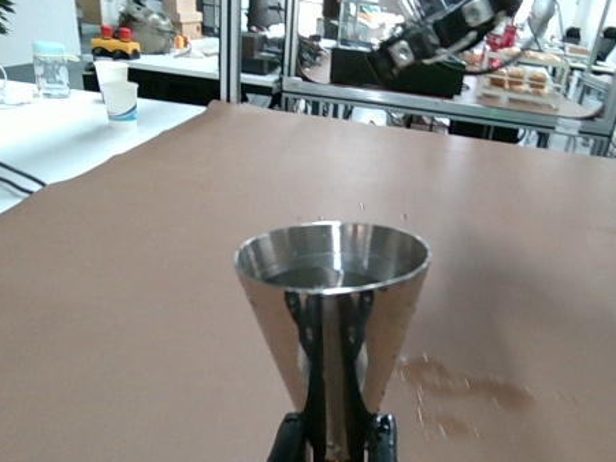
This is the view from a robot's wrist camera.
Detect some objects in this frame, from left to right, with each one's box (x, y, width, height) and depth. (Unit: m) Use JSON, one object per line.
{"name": "clear plastic jar", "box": [33, 41, 38, 58], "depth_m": 1.211}
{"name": "white paper cup", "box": [94, 60, 35, 35], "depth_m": 1.196}
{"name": "white paper cup", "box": [104, 81, 34, 48], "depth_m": 1.043}

